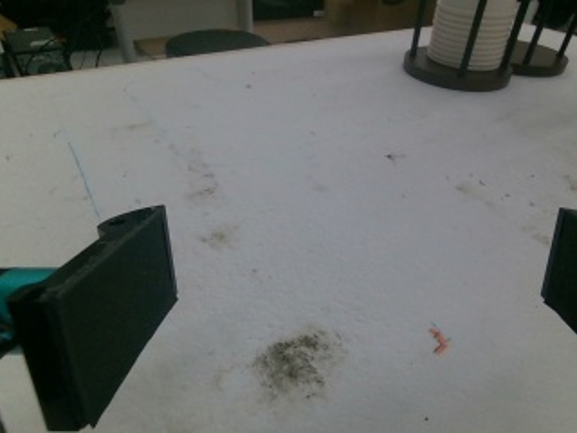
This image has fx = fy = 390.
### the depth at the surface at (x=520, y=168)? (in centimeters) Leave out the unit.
24.4

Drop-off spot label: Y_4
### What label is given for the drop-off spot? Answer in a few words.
Y_4

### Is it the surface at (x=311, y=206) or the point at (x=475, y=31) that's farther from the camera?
point at (x=475, y=31)

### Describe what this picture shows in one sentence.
Black gripper jaws reach in from both sides over a scuffed white tabletop, with a white stack held in a dark rack near the back.

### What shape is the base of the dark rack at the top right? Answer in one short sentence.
The base of the rack is round.

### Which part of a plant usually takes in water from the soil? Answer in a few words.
The roots

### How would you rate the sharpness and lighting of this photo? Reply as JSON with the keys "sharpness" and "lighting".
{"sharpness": "slightly soft", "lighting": "dim and even"}

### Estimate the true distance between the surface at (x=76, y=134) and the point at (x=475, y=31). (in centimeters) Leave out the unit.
31.9

